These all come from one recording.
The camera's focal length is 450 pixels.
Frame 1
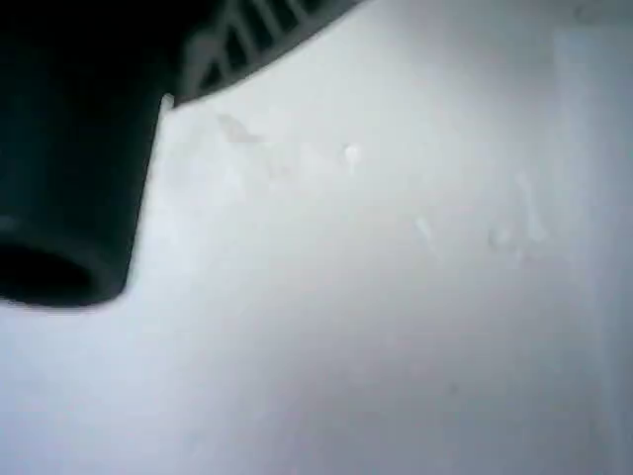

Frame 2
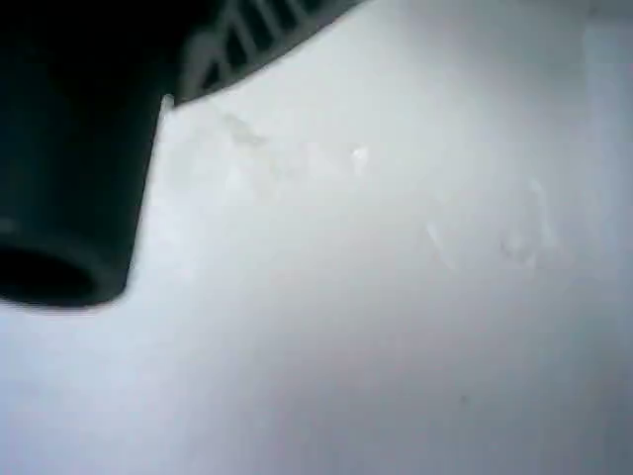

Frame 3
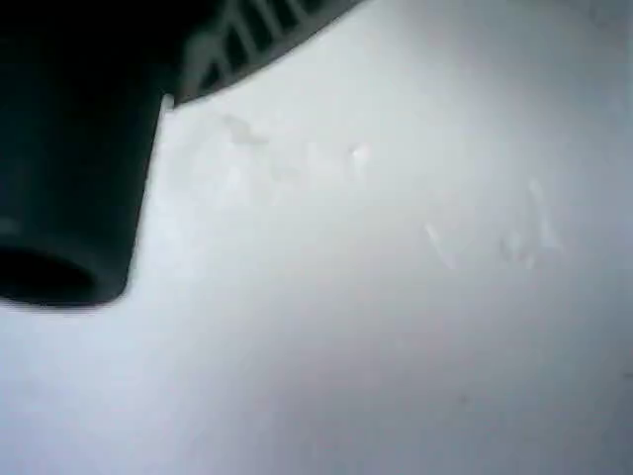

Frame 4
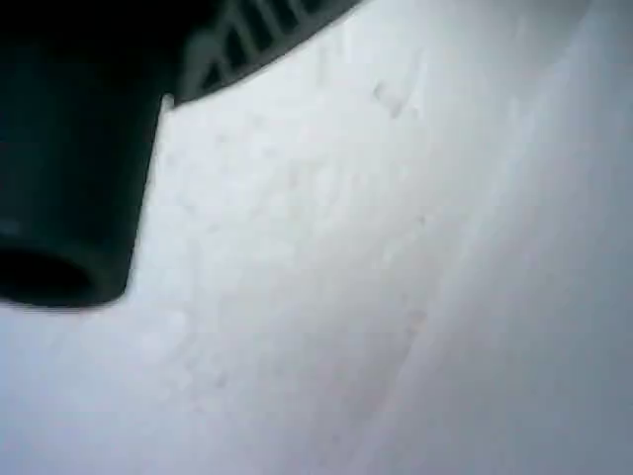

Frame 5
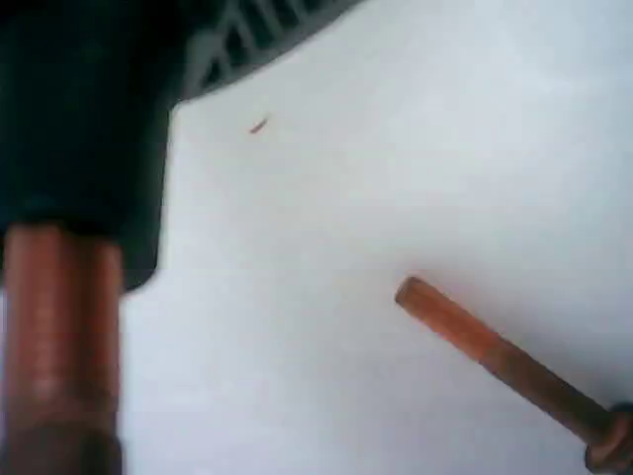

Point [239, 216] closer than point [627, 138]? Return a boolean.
false
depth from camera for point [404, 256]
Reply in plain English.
175 mm or so.
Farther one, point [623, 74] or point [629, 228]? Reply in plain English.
Point [629, 228] sits farther back.
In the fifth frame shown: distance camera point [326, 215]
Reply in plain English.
It's 170 mm away.
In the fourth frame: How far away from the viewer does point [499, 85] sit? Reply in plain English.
Point [499, 85] sits about 144 mm away.
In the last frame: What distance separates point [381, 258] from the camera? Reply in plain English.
Looks like 175 mm.
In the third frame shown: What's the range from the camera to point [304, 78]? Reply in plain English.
Depth: 98 mm.
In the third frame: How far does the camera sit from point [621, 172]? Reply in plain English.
The depth is 100 mm.
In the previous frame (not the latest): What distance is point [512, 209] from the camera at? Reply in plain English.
I'd say 154 mm.
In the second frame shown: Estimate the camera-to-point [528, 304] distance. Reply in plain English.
Around 98 mm.
